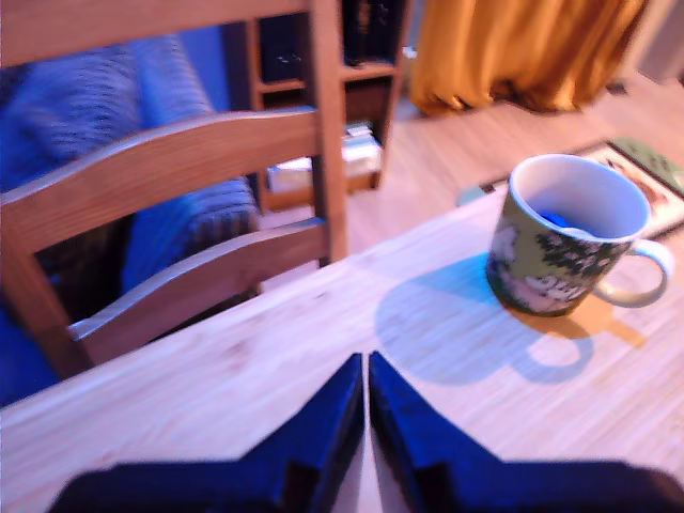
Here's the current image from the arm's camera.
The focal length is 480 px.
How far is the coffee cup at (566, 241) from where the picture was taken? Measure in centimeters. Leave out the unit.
27
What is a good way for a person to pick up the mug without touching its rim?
Hold it by the handle
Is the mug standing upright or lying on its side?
Standing upright
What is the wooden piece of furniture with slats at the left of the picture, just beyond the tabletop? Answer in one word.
Chair
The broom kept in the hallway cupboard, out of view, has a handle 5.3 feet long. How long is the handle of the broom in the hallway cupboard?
5.3 feet
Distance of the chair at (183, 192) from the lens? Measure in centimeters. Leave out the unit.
44
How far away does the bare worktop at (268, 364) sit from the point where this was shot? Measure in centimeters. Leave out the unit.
29
